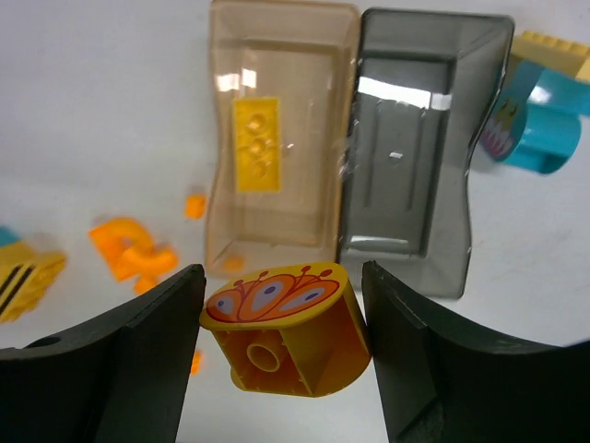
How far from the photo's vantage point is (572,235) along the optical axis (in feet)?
0.896

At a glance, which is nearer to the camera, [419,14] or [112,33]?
[419,14]

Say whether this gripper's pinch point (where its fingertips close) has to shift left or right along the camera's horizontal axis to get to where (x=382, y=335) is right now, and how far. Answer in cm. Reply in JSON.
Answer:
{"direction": "right", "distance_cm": 3.2}

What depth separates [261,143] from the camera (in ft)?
0.807

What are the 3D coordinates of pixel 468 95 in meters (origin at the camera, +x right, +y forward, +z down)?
(0.121, 0.255, -0.091)

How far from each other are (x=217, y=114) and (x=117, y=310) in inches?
7.88

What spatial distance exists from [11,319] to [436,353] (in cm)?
34.1

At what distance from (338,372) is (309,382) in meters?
0.011

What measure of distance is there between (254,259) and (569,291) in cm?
24.9

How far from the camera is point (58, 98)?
0.891 ft

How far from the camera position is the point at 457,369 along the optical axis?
0.199ft

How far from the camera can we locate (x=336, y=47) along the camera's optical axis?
0.252 m

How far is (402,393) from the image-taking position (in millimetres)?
93

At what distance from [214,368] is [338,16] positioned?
283mm

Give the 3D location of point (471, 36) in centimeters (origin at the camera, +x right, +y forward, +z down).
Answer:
(10.0, 20.6, -10.7)

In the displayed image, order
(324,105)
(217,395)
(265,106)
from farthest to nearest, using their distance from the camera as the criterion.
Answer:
(217,395) → (324,105) → (265,106)

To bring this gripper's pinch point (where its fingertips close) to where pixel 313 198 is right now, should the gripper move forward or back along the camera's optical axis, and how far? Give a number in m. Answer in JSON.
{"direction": "forward", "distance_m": 0.129}

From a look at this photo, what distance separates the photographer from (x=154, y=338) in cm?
9.6

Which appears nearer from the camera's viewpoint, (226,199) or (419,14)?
(419,14)

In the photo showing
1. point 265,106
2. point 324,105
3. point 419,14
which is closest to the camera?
point 419,14

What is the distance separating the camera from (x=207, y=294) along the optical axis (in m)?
0.299

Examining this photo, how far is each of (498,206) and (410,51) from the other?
5.13 inches

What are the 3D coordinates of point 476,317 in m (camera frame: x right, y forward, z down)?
(0.145, 0.292, 0.075)

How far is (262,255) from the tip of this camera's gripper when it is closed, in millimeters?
143

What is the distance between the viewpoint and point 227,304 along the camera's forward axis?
13.5 centimetres

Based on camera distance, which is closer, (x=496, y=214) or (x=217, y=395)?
(x=496, y=214)

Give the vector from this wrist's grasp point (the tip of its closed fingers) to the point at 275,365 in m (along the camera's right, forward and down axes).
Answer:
(-0.002, -0.024, 0.029)
